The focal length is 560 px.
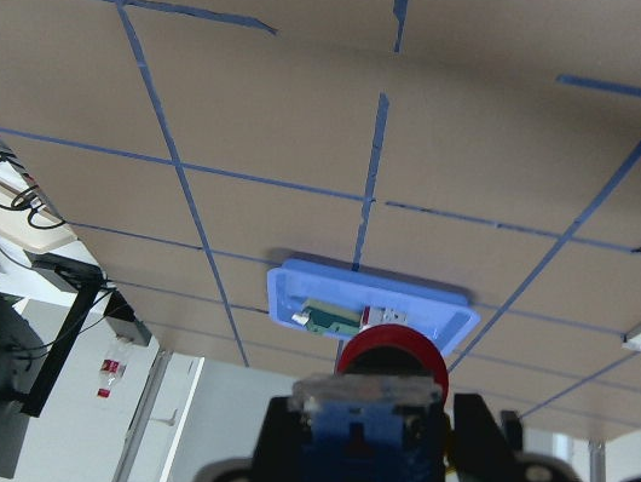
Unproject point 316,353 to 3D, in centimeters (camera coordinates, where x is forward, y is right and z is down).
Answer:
(130.2, -0.9, 25.8)

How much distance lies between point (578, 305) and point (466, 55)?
0.510 meters

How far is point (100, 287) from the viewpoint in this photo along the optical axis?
4.372 ft

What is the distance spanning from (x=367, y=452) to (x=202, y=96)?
0.493 meters

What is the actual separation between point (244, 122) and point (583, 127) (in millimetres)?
333

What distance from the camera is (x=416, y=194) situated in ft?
2.108

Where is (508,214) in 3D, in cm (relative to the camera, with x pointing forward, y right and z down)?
(64.2, 21.8, -3.0)

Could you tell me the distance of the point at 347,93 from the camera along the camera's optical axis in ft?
1.702

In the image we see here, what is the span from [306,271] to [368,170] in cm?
28.4

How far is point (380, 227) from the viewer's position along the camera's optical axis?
28.61 inches

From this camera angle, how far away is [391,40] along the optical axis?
1.487ft

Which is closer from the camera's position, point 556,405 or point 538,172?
point 538,172

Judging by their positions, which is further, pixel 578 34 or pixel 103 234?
pixel 103 234

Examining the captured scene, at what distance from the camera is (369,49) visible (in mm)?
466

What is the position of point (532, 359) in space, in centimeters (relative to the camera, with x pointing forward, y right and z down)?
(105.6, 40.2, 22.3)

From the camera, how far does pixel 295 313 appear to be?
104.3cm

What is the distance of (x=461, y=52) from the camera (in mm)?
449

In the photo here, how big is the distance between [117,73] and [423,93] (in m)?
0.306

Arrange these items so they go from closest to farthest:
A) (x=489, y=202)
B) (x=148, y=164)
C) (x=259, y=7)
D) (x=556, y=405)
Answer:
1. (x=259, y=7)
2. (x=489, y=202)
3. (x=148, y=164)
4. (x=556, y=405)

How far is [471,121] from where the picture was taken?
518mm

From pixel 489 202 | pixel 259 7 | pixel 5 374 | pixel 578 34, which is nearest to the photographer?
pixel 578 34

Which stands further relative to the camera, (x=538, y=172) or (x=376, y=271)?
(x=376, y=271)

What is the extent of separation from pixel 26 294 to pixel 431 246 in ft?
4.169
